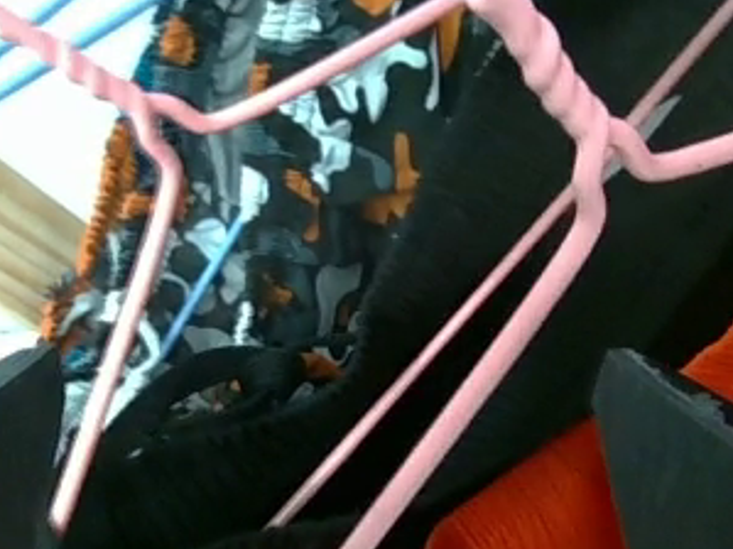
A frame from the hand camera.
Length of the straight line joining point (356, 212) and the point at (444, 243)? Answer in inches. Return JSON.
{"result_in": 3.7}
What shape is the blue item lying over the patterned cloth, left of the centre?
It is a thin, straight rod shape.
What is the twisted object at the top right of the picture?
It is the twisted neck of a pink wire hanger.
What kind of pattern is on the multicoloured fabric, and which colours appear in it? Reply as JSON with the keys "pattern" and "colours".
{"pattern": "camouflage-like blotches", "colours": ["black", "grey", "white", "orange"]}
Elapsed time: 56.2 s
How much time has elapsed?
The elapsed time is 56.2 seconds.
